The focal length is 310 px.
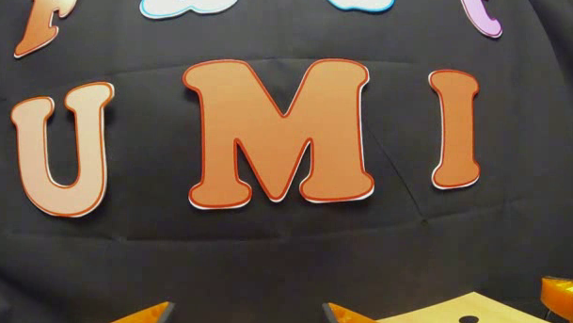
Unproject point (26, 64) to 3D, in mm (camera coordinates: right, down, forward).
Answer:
(-662, -309, 529)

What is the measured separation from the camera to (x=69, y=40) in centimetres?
54.6

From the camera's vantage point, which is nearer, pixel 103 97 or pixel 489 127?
pixel 103 97

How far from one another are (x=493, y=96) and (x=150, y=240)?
97.7cm

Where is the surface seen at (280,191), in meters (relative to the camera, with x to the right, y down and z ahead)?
(-0.011, 0.068, 0.595)

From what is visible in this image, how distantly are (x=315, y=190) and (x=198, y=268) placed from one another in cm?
32.0

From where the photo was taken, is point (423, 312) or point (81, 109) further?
point (423, 312)

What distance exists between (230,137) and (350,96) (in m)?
0.27

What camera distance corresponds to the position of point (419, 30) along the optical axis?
0.66 meters

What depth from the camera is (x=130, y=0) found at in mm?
575

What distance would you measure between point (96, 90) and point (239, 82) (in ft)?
1.04

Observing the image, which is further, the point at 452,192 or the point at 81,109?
the point at 452,192

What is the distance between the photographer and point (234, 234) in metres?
0.60

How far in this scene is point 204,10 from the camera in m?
0.60

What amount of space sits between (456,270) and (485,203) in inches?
8.46

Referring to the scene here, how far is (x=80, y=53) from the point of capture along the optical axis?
548mm

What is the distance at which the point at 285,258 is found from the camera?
627mm

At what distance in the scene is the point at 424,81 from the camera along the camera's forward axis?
0.66 metres

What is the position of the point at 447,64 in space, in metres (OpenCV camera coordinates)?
(0.423, -0.285, 0.664)

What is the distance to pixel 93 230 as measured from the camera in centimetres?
56.2

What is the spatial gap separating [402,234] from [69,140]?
0.80 m
